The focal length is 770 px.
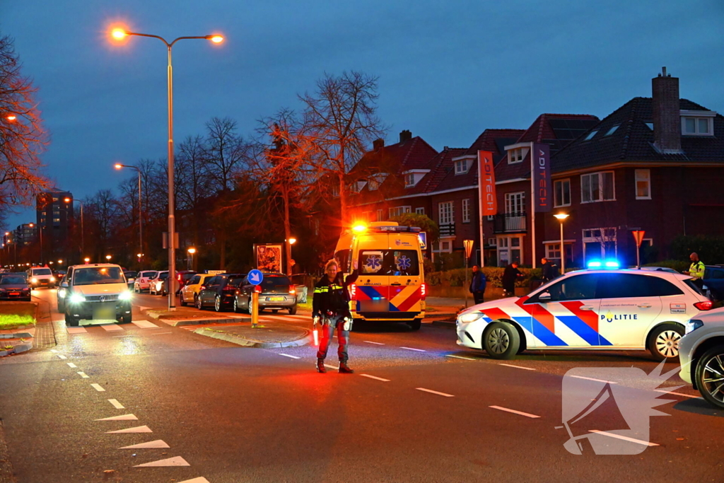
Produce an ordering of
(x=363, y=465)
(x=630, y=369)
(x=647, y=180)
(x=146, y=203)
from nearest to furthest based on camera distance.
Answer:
(x=363, y=465)
(x=630, y=369)
(x=647, y=180)
(x=146, y=203)

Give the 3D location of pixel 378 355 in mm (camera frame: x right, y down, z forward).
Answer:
(315, 2158, 14562)

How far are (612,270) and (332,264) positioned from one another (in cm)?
487

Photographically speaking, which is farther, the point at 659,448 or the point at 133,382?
the point at 133,382

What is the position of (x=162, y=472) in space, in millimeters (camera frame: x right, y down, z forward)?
(-1678, 1942, 6453)

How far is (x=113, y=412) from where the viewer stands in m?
9.16

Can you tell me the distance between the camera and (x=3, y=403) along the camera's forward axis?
1006 centimetres

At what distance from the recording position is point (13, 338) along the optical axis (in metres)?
19.0

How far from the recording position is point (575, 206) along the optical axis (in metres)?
40.3

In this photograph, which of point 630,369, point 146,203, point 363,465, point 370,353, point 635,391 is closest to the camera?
point 363,465

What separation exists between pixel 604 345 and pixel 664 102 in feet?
95.6

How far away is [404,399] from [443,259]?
35962 mm

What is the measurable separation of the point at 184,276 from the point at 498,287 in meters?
18.7

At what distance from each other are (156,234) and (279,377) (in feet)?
199

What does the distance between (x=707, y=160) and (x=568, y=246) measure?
798cm

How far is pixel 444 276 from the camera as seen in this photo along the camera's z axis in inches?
1505

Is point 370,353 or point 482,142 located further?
point 482,142

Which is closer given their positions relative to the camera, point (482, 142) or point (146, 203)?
point (482, 142)

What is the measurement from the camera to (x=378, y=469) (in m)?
6.36

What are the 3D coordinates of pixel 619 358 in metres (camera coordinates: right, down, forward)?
(4.53, 2.05, 13.51)

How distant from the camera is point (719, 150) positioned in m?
39.0

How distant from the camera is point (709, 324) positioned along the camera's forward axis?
28.9 feet

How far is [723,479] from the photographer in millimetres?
5891
